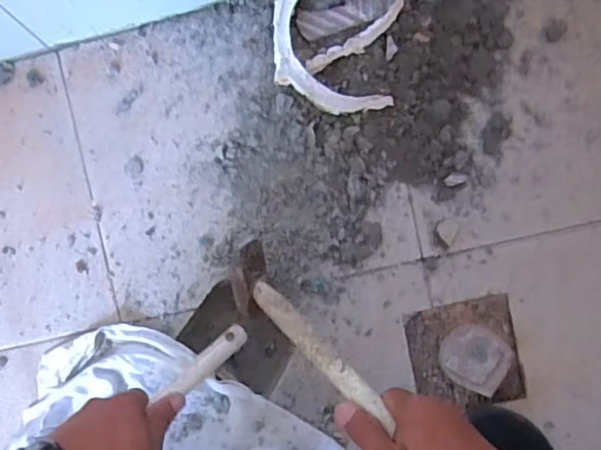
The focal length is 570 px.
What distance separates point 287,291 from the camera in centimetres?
54.8

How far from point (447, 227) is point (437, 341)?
0.110 metres

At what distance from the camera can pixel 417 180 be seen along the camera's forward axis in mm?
561

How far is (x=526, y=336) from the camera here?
1.814 ft

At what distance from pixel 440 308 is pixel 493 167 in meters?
0.144

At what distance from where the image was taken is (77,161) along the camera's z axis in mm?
565

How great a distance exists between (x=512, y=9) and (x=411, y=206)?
0.207 meters

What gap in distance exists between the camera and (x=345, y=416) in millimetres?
429

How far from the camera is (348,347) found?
0.550m

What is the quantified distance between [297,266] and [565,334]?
0.876ft

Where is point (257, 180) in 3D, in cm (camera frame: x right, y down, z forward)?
(-4.2, -4.1, 55.8)

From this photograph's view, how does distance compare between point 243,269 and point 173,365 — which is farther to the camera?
point 173,365

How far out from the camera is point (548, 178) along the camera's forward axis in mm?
567

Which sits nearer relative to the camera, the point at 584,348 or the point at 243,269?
the point at 243,269

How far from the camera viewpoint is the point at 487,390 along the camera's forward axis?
0.499 meters

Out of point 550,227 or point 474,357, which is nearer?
point 474,357

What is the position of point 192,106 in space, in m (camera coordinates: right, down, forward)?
(-0.106, -0.112, 0.570)

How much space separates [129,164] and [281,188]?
151 millimetres

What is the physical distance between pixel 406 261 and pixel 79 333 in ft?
1.075

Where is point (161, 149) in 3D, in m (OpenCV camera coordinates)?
(-0.136, -0.072, 0.565)

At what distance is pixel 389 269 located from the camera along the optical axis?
55.6 centimetres
